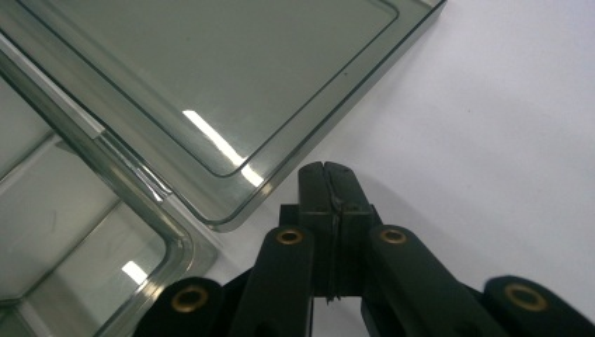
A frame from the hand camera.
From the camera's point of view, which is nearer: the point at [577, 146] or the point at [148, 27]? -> The point at [577, 146]
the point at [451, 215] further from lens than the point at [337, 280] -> Yes
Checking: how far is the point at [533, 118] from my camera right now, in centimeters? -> 11.9 cm
